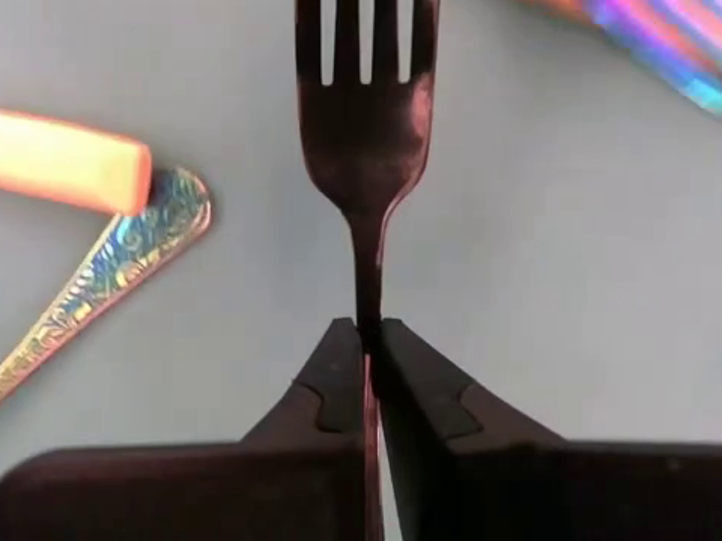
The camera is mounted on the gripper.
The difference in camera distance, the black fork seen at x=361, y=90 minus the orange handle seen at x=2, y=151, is -22mm.
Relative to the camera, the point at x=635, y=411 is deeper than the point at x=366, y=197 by 60mm.
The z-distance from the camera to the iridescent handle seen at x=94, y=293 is 133mm.
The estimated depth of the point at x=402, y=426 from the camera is 79mm.
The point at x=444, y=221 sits 137mm from the camera.
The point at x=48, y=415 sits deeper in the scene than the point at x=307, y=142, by 47mm.
